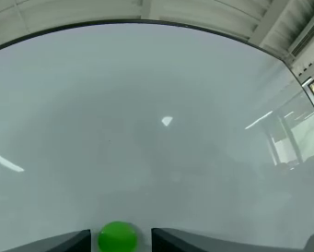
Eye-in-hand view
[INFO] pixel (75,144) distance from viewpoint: 11.2cm.
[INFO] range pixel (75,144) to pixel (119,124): 4.7cm.
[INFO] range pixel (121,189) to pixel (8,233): 11.2cm.
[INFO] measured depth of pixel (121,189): 10.3cm.
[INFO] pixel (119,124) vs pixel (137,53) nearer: Pixel (119,124).
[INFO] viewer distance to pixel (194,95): 19.0cm.
